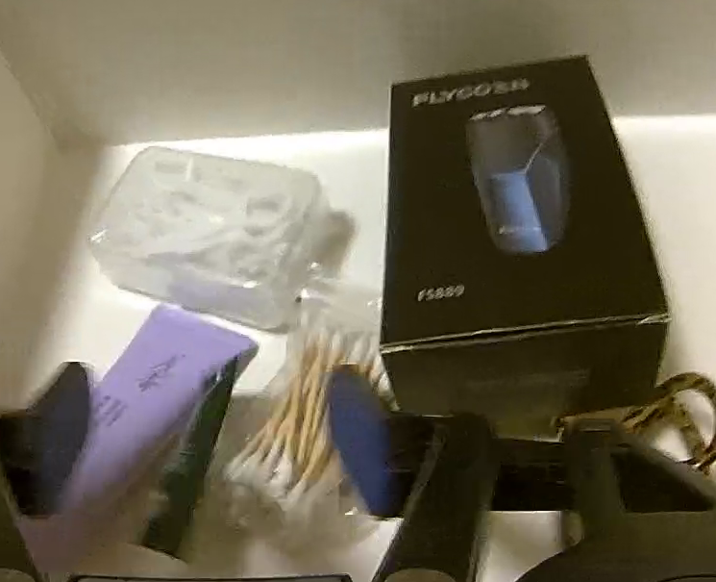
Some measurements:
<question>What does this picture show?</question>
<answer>An open gripper is over a white drawer or bin holding a boxed Flyco shaver, a bag of cotton swabs, a clear plastic case, a squeeze tube and a few other small items.</answer>
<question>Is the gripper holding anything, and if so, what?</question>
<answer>No, its jaws are open and it doesn't appear to be holding anything.</answer>
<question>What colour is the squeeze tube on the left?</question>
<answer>Light purple</answer>
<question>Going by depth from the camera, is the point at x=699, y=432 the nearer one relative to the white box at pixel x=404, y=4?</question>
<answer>yes</answer>
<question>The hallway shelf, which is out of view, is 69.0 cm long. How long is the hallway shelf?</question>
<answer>69.0 cm</answer>
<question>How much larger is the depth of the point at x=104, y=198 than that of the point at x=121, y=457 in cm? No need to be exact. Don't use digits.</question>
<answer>nine centimetres</answer>
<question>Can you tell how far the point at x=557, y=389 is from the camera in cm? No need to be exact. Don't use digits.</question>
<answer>twenty centimetres</answer>
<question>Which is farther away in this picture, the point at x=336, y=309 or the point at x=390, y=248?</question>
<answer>the point at x=336, y=309</answer>
